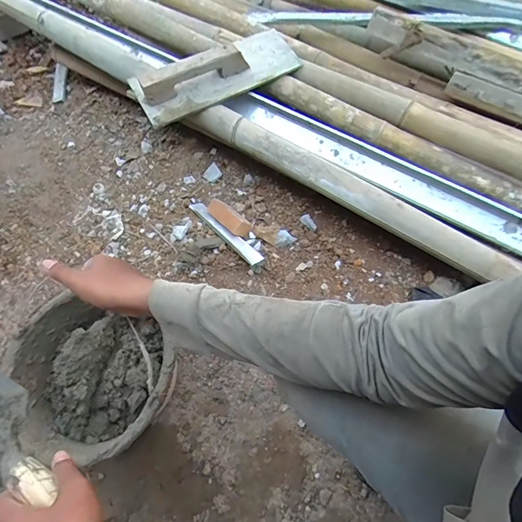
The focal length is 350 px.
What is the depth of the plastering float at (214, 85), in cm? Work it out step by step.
Edges: (140, 105), (287, 43)
True span ≈ 38.3 cm
Apparent span = √((287 − 140)² + (105 − 43)²) = 160 px
Depth = focal length × true span / apparent span = 350 × 38.3 / 160 = 83.8 cm
